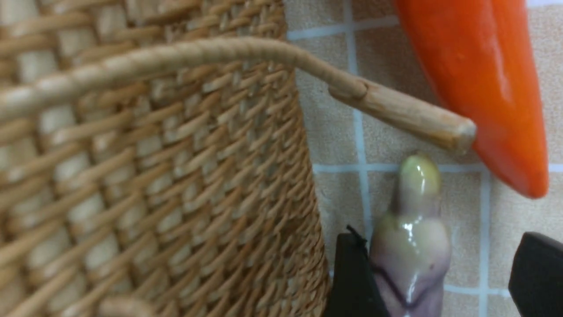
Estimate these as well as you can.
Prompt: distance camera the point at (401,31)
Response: 12 centimetres.

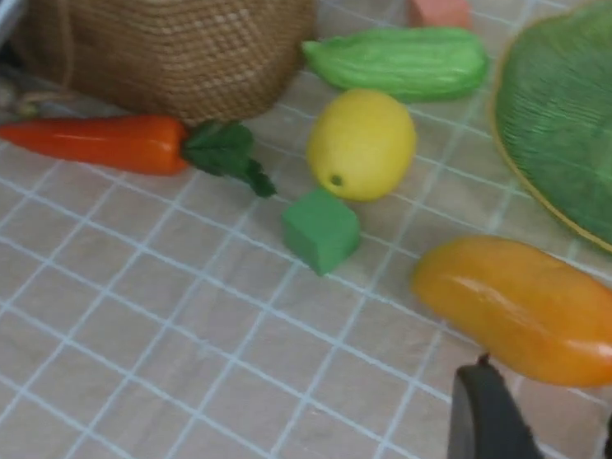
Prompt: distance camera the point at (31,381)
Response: 44 centimetres.

